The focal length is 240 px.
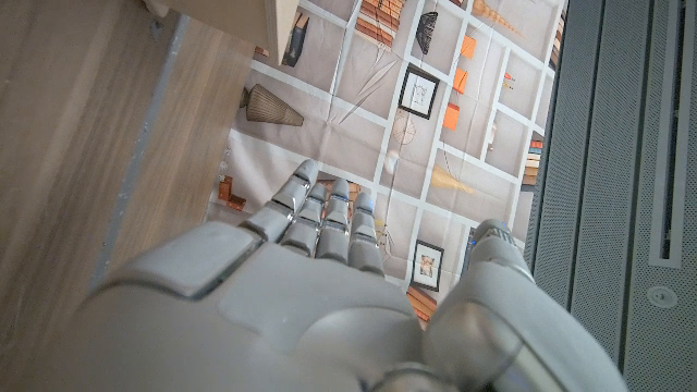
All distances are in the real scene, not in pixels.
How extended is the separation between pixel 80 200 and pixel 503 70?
3.033 feet

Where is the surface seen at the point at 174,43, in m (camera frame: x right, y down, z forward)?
(-0.183, -0.153, 0.248)

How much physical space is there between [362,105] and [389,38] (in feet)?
0.59

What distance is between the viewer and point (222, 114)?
43.9cm

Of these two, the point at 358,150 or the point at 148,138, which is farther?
the point at 358,150

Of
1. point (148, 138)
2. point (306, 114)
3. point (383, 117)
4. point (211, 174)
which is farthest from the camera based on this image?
point (383, 117)

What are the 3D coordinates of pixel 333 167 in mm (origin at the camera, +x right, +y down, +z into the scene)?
(-45, -82, 573)

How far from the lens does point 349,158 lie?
0.58m

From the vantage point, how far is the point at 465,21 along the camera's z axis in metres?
0.68

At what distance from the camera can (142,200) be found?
0.26 m

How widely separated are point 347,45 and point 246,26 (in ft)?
1.48

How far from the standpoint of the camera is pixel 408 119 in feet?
2.07

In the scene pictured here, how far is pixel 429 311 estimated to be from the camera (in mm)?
659

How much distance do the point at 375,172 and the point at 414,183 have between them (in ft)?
0.37

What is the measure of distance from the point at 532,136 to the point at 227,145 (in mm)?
860

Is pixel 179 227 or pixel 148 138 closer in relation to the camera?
pixel 148 138

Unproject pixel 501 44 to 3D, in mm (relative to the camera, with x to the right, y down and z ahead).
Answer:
(442, -440, 719)

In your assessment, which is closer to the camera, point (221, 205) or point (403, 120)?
point (221, 205)

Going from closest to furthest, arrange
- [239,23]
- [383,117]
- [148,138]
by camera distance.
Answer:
[239,23] < [148,138] < [383,117]

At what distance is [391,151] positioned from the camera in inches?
24.31

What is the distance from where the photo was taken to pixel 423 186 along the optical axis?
645mm

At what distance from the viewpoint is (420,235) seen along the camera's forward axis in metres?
0.65

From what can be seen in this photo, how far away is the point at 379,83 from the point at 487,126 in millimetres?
346
